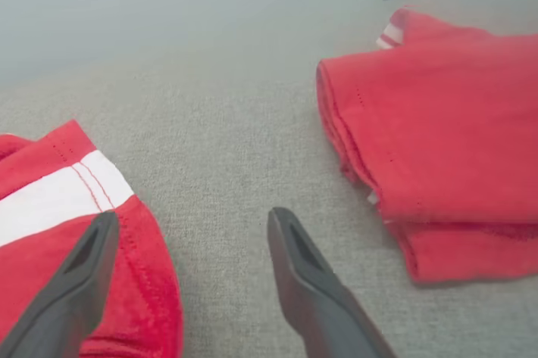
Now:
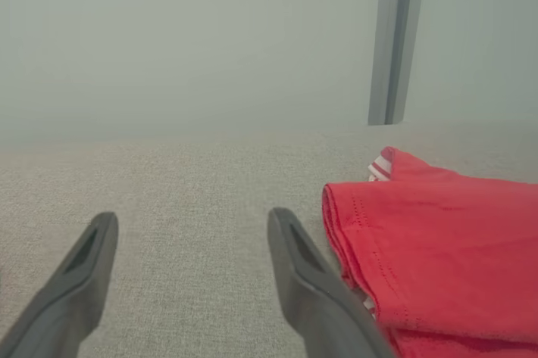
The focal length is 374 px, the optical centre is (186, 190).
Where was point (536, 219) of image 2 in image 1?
out of view
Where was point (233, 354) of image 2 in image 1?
[215, 272]
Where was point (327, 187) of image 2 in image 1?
[321, 65]
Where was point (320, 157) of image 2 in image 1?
[321, 41]
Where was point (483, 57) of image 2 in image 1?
out of view
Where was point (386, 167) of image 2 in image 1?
[397, 36]
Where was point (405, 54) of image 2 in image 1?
out of view
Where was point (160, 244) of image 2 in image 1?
[135, 163]
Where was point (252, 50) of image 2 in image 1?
out of view
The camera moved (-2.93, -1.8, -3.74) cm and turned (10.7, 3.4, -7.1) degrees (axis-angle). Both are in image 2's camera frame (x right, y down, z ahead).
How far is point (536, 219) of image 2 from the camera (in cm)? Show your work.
In image 1: out of view, so can't triangulate
Estimated depth ≈ 21.2 cm
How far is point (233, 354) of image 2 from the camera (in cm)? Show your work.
In image 1: (215, 272)
Lens distortion: small
Corrected for the turn = (215, 272) rotated by (-10.7, -3.4, 7.1) degrees = (178, 351)
Shift in x = 178 − 233 = -55 px
Pixels from centre = 178 − 186 = -8 px
Depth = (focal length × move right − pixels from centre × move ahead) / shift = (374 × (-2.93) − (-8) × (-3.74)) / (-55) = (-1095.82 − 29.92) / (-55) = -1125.74 / (-55) = 20.5 cm
